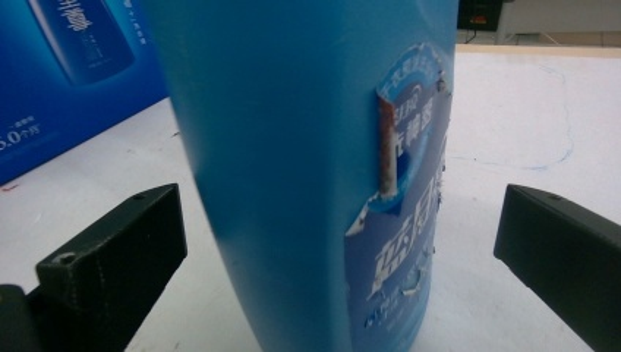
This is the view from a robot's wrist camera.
Input: Give the 3D distance separating the bottle located at (293, 147) and point (457, 150).
Output: about 20.0 cm
Input: Could you estimate how far the bottle located at (293, 147) is from the camera?
Output: about 4.8 cm
Input: Depth to point (544, 69), please.
Output: about 29.5 cm
